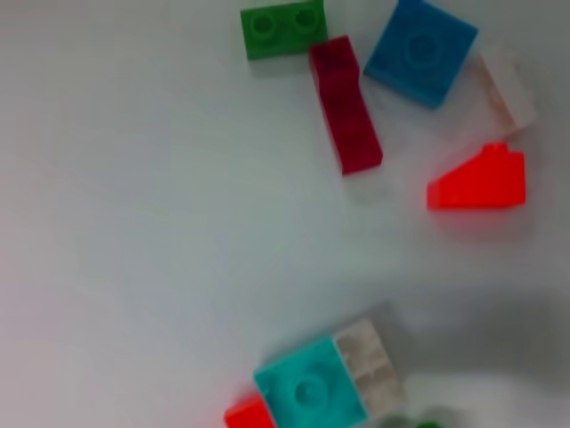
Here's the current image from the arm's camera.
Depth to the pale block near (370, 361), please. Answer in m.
roughly 0.200 m

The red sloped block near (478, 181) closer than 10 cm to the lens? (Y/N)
N

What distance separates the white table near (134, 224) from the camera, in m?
roughly 0.207 m

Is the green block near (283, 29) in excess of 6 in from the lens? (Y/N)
Y

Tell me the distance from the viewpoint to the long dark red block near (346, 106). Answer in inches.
roughly 8.0 in

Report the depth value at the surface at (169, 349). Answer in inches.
roughly 8.0 in

